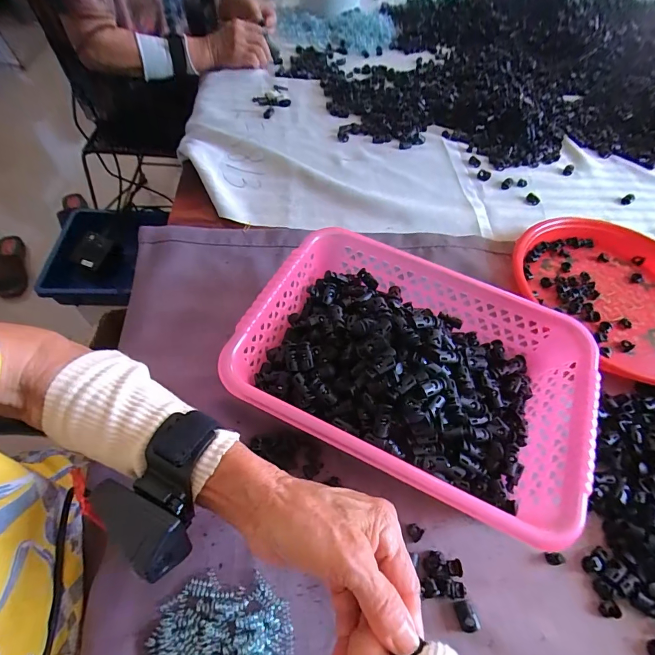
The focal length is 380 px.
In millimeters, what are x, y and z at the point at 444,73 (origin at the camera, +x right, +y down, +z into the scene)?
(245, -531, 785)

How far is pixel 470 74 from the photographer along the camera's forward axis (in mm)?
779

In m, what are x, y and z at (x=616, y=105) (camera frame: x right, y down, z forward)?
(0.548, -0.421, 0.712)

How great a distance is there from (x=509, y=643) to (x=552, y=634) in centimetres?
3.6

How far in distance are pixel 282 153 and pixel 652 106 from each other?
692 millimetres

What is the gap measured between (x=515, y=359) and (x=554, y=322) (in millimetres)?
55

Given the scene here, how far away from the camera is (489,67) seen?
0.765 metres

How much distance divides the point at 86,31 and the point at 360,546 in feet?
2.877

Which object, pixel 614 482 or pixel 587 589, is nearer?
pixel 587 589

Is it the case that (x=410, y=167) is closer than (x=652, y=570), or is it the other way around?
(x=652, y=570)

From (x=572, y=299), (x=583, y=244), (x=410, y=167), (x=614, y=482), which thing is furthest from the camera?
(x=410, y=167)

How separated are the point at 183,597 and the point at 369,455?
0.179 meters

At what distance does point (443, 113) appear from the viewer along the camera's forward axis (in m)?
0.681

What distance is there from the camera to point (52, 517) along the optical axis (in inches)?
11.33

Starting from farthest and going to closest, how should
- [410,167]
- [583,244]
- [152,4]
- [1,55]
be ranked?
[1,55], [152,4], [410,167], [583,244]

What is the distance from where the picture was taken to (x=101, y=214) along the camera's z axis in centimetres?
87.3

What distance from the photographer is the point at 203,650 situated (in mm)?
272

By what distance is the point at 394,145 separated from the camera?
65.1 centimetres

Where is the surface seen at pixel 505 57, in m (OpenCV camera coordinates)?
(0.378, -0.576, 0.800)

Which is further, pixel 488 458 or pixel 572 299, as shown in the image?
pixel 572 299

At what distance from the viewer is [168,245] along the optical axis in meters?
0.480

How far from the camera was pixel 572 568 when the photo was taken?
1.066ft

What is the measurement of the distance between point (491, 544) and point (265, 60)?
0.912 meters
